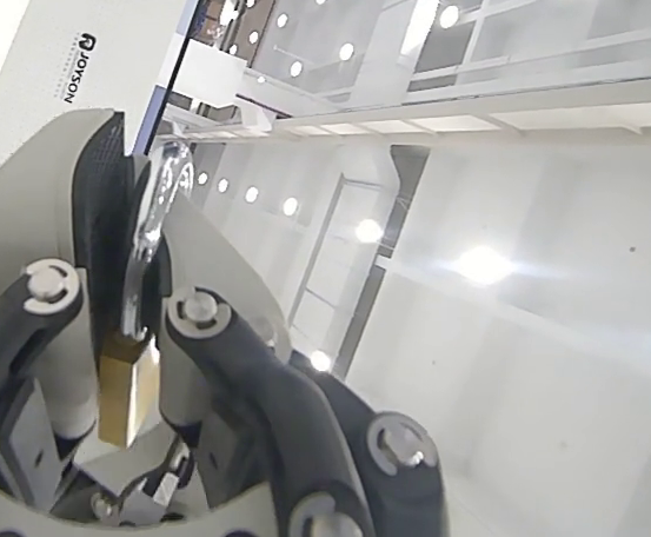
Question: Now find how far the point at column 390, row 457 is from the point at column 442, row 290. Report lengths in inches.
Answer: 234.0 in or so.

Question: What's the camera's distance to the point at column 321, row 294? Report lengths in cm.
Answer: Maybe 687.1 cm.

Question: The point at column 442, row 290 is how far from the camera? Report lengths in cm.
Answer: About 593.6 cm.

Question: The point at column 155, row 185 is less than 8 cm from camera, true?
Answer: no

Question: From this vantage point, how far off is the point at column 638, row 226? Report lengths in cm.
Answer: Somewhere near 497.1 cm.

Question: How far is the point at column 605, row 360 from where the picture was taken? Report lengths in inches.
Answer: 197.4 in from the camera.

